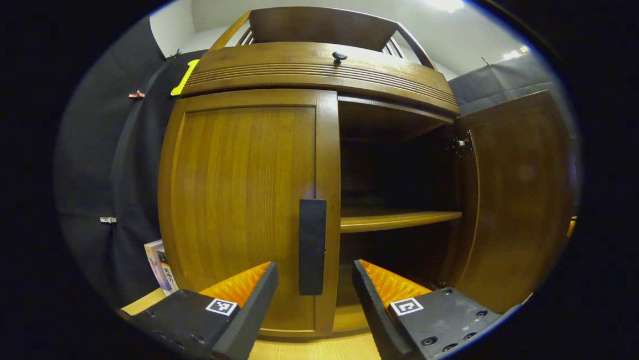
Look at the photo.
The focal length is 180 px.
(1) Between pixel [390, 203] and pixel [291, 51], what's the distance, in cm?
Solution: My estimate is 57.7cm.
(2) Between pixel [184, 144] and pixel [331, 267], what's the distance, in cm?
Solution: My estimate is 29.4cm.
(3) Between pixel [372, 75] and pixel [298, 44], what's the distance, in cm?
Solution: My estimate is 16.4cm.
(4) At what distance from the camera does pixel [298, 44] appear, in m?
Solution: 0.251m, roughly.
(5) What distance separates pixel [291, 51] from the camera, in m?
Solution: Its depth is about 0.245m.
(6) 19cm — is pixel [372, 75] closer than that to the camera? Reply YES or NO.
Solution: NO
